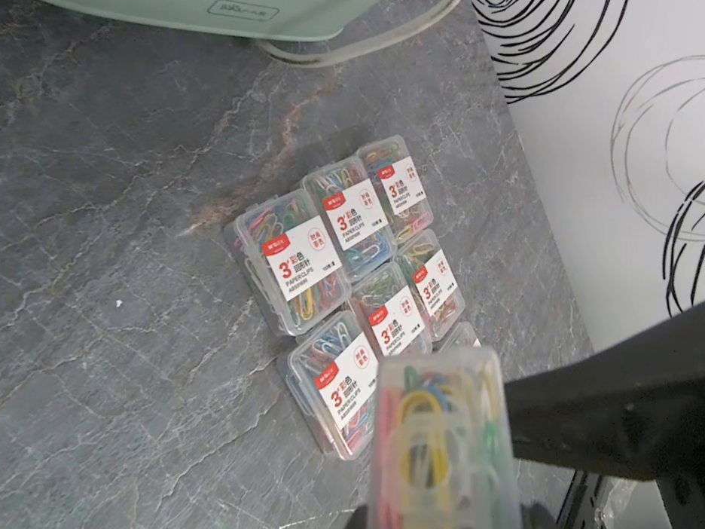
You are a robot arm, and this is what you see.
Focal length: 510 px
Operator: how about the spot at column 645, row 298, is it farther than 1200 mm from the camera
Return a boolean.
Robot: False
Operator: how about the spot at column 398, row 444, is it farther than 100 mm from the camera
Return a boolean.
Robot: False
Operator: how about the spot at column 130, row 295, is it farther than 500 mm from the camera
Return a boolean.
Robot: False
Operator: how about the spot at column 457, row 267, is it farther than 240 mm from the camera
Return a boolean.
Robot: True
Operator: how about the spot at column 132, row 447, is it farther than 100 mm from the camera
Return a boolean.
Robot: True
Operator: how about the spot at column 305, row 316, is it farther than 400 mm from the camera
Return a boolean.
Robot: False
